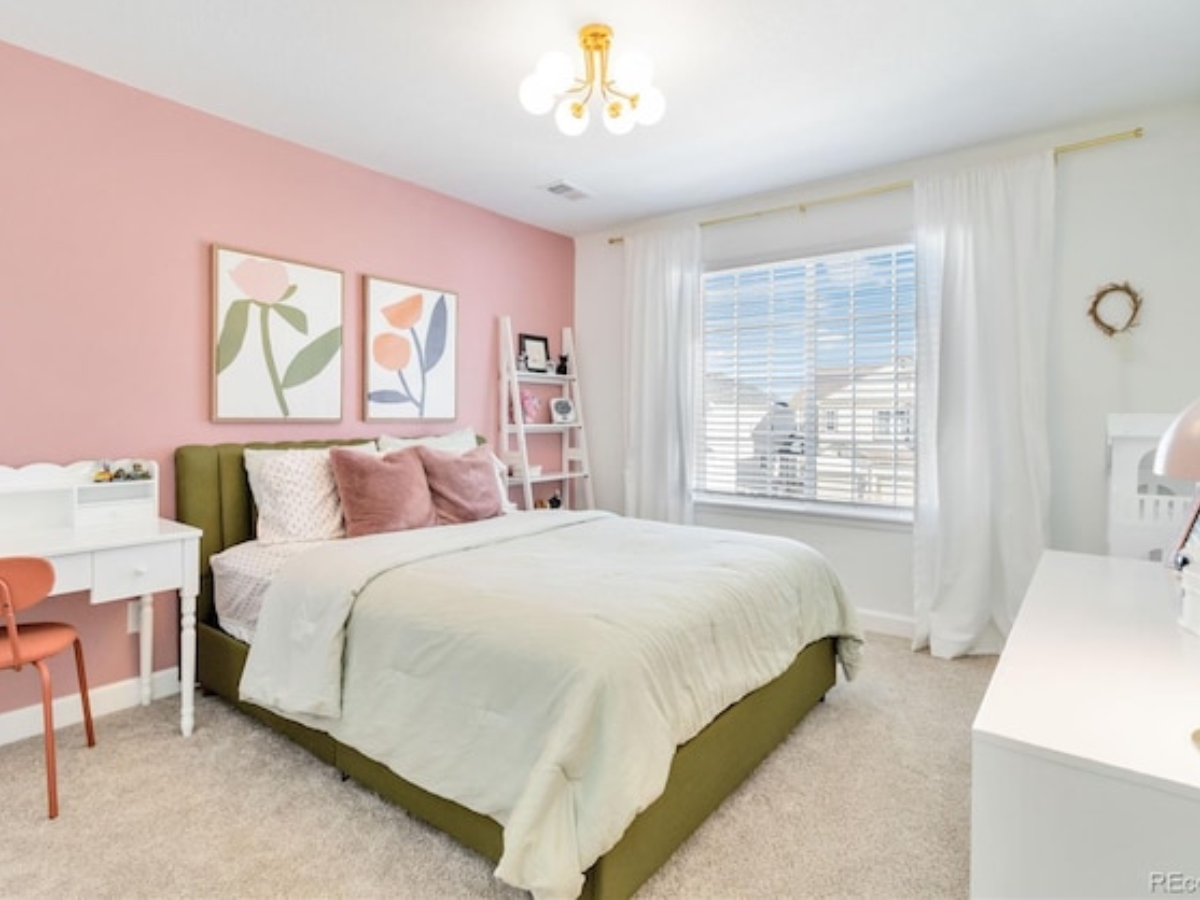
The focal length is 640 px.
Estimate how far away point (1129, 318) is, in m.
2.912
